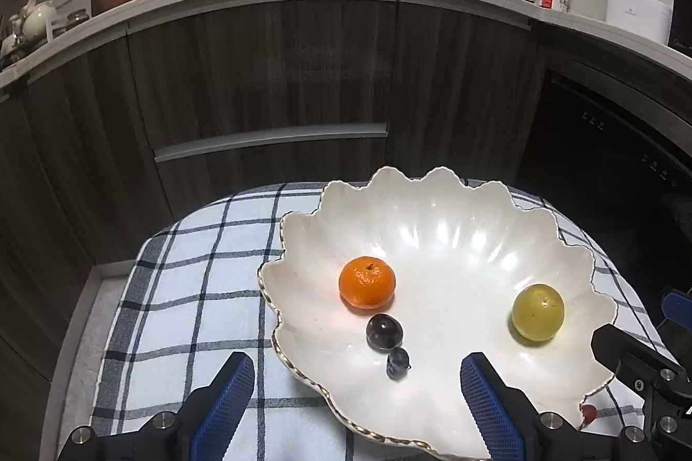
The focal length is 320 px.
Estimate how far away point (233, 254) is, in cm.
31.4
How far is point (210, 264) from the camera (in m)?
0.303
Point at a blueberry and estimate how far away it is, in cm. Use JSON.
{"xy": [385, 334], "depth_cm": 23.2}
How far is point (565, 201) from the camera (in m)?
0.659
